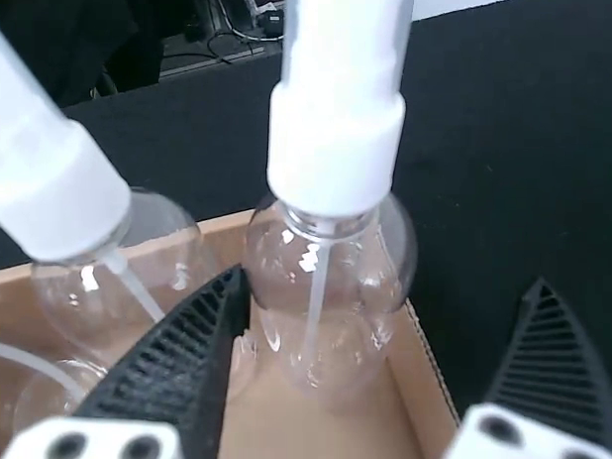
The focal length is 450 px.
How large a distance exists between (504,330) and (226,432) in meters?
0.115

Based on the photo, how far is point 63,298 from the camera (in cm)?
9.9

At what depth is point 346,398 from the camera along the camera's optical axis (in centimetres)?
16.9

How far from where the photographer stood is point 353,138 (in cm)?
8.5

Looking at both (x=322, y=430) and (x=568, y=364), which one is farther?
(x=322, y=430)

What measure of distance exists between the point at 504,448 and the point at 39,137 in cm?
9.2

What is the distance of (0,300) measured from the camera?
164mm

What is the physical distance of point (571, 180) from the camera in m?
0.216

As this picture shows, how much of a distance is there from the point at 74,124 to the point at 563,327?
0.105 m

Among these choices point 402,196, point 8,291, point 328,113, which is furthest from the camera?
point 402,196

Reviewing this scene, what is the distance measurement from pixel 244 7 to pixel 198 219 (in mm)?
1360

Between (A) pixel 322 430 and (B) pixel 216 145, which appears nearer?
(A) pixel 322 430

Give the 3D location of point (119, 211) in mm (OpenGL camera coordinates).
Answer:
(-39, 4, -93)

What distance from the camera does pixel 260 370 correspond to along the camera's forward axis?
0.178 m

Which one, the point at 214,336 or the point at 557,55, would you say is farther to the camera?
the point at 557,55

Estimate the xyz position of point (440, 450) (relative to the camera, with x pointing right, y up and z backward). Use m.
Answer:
(0.041, -0.068, -0.142)

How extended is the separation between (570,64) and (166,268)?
0.257 m

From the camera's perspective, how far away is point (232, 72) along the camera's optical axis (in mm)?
285

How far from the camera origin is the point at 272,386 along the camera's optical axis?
17.4cm

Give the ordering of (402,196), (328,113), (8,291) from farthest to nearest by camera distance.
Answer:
(402,196), (8,291), (328,113)

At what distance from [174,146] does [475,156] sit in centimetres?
16.4

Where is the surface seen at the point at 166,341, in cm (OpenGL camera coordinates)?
(-3.0, -2.4, -9.8)

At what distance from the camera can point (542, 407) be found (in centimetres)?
8.0
